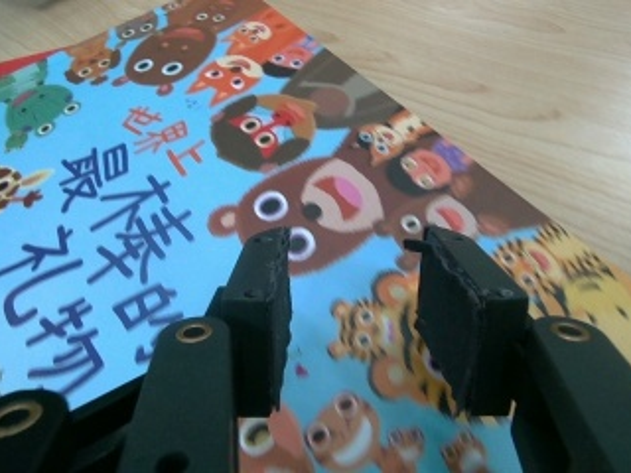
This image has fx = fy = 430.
The actual distance between point (365, 229) and point (535, 85) is close to 118 millimetres.
The z-distance from the camera to point (162, 217) is 148 millimetres.
Along the camera's viewing axis, point (365, 229) is 134 millimetres out.
Point (332, 95) appears at a camera distance of 171 millimetres.
From where the picture was taken, point (125, 182) is about 160 millimetres away.
Of the pair point (251, 328) and point (442, 412), the one farther out is point (442, 412).
Point (535, 85) lies at roughly 189 millimetres from the camera.
